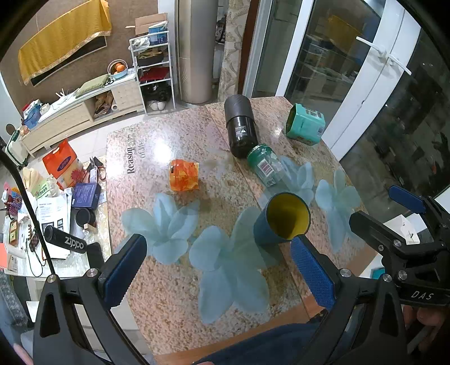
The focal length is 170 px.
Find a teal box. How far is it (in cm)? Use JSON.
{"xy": [305, 125], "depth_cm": 39.6}
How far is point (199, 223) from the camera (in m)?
0.335
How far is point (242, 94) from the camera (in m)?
1.616
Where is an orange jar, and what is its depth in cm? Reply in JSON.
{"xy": [184, 175], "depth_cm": 31.5}
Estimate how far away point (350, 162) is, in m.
1.256
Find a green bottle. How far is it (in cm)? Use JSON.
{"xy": [266, 166], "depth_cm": 34.6}
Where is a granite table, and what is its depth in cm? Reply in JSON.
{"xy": [174, 317], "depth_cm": 24.2}
